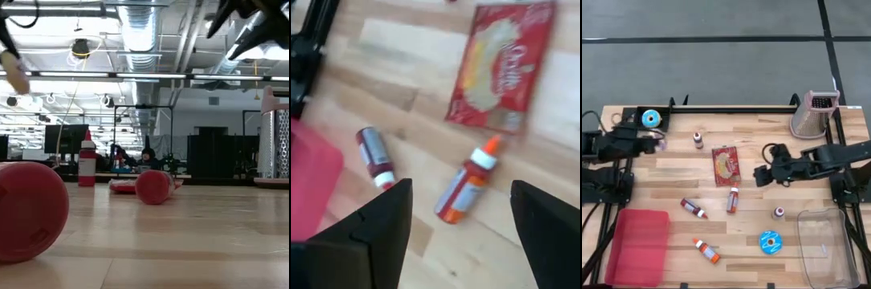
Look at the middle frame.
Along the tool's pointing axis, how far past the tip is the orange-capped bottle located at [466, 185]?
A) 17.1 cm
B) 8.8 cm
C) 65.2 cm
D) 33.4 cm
A)
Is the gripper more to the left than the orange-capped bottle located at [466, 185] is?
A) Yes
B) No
A)
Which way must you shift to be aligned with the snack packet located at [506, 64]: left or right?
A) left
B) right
B)
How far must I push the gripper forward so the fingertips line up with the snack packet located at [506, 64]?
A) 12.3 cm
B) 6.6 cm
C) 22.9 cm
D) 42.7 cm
C)
